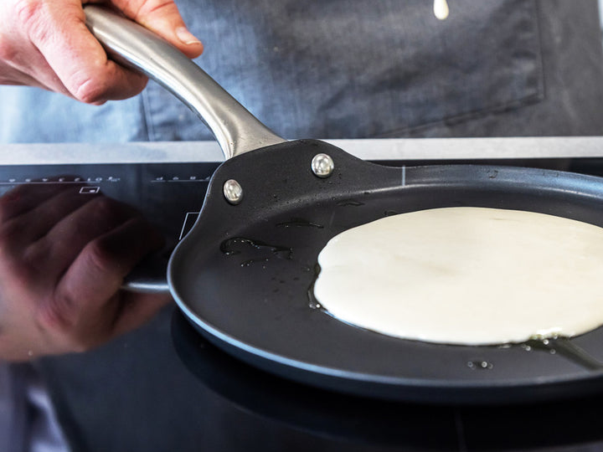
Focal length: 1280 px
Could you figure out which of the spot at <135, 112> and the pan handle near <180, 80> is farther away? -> spot at <135, 112>
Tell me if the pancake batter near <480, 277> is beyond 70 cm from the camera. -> No
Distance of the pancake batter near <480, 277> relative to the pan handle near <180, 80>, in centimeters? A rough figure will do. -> 19
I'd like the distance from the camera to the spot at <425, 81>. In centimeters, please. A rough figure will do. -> 84
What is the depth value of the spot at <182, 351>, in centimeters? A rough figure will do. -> 50
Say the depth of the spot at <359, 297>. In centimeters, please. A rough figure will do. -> 53
